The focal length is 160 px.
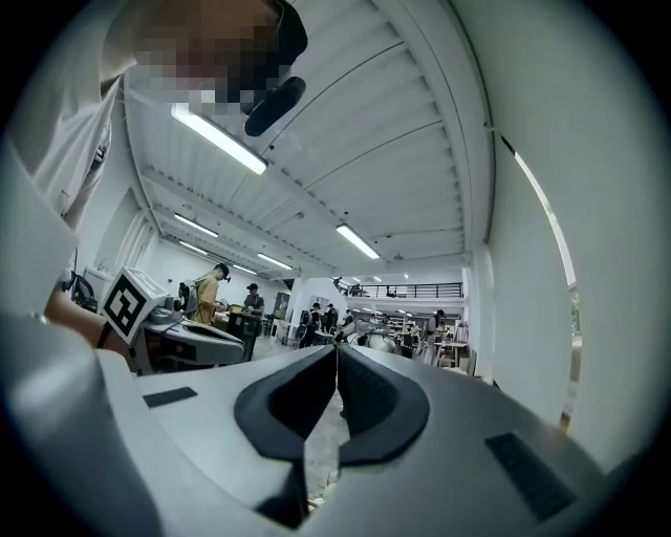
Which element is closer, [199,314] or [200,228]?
[199,314]

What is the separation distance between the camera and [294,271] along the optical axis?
16.363 feet

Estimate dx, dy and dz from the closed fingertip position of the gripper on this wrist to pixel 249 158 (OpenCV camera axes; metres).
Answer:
(-0.917, -1.141, 1.194)

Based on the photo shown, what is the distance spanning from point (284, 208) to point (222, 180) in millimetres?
1180

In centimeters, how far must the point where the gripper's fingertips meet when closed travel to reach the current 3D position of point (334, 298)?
499.0

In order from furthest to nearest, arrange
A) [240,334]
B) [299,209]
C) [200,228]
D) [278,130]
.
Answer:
[200,228] > [299,209] > [240,334] > [278,130]

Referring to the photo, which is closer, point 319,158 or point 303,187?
point 319,158

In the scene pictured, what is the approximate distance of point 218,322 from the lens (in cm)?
251.3

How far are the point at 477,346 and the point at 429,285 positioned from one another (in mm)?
4115

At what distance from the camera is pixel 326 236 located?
340.5cm

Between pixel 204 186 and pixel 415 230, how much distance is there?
12.978 ft

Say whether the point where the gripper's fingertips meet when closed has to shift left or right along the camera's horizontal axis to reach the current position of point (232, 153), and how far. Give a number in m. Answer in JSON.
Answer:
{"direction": "left", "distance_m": 1.091}

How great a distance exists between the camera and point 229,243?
4.273 meters

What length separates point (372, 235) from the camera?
308.5cm

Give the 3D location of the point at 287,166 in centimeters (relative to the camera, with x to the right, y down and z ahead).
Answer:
(-66.8, -128.0, 178.7)

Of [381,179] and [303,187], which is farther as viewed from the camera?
[303,187]

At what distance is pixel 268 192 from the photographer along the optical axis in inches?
91.52

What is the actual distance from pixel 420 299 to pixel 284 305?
4764 mm

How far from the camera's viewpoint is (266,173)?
176.3 centimetres

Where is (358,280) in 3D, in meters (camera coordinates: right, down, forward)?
(0.634, 0.520, 5.388)

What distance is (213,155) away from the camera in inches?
63.06

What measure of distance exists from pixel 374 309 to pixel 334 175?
4793 mm

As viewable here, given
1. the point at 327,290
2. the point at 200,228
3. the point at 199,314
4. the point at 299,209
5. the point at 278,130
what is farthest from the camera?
the point at 327,290

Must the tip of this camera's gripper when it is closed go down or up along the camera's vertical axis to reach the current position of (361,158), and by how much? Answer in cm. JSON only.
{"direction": "up", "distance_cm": 124.4}

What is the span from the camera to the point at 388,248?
11.365 ft

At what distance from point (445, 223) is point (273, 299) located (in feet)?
16.713

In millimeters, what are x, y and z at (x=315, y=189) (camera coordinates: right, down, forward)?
(-355, -1102, 2138)
